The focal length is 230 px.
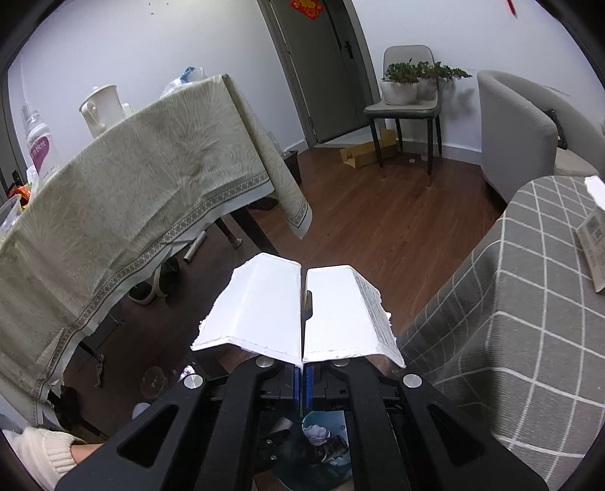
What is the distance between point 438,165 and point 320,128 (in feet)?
4.373

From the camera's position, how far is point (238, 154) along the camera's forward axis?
419mm

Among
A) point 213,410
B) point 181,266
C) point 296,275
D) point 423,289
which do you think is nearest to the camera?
point 213,410

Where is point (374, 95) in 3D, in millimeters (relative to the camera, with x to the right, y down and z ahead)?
(537, -1188, 1371)

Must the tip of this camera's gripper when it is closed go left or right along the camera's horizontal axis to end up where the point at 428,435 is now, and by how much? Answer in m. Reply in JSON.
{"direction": "right", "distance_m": 0.033}

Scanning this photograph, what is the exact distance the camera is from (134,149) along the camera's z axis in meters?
0.295

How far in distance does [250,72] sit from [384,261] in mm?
1827

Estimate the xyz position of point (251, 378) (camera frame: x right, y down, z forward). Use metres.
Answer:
(-0.017, 0.042, 0.069)

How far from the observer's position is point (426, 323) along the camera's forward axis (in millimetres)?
261

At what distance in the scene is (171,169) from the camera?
14.13 inches

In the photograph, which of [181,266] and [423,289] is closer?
[423,289]

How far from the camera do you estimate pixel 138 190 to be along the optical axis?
0.326 metres

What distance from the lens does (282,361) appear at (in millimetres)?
81

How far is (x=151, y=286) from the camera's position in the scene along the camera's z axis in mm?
1090

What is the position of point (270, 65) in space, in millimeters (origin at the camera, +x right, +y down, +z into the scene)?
(-284, -1689, 1547)

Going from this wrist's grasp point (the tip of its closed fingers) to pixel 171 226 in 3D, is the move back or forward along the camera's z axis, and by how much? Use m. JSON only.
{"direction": "forward", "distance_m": 0.263}

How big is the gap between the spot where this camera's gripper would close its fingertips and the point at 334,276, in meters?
0.030

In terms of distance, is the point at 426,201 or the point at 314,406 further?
the point at 426,201

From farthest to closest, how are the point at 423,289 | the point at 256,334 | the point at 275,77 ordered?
the point at 275,77 → the point at 423,289 → the point at 256,334

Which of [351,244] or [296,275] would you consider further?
[351,244]

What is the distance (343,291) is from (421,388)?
0.213ft

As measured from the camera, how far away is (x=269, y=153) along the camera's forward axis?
18.16 inches

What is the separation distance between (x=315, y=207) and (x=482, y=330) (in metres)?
1.196

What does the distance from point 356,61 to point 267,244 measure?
2541 mm

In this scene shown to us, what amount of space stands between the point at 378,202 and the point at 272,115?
52.83 inches

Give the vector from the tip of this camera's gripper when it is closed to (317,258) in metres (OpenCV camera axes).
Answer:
(0.062, -0.021, 0.828)

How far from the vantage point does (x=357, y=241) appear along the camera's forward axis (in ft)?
3.153
